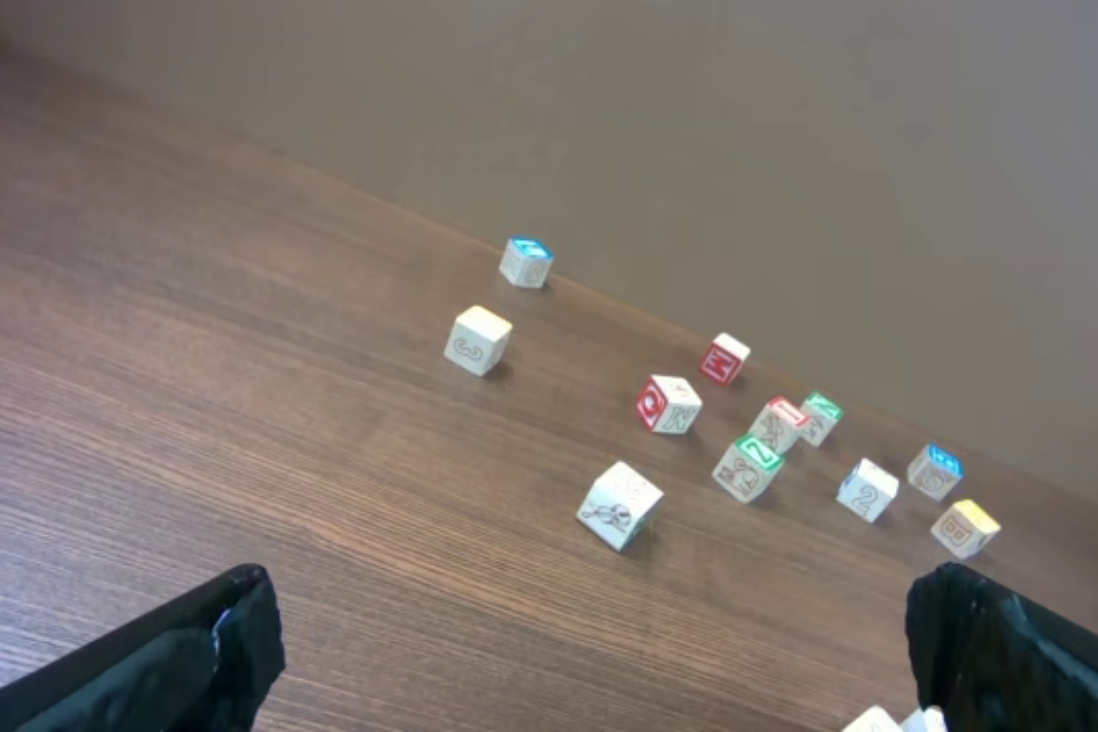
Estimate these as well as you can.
Prompt: Is the breadth of the airplane-marked cube near [619, 504] smaller than 2 inches?
A) No
B) Yes
Response: B

Prompt: From the camera, how far is the whitish cube near [866, 492]?
A) 10 inches
B) 19 inches
C) 5 inches
Response: B

Prompt: Compute the depth of the airplane-marked cube near [619, 504] in camera coordinates.
A) 14 inches
B) 7 inches
C) 27 inches
D) 52 inches
Response: A

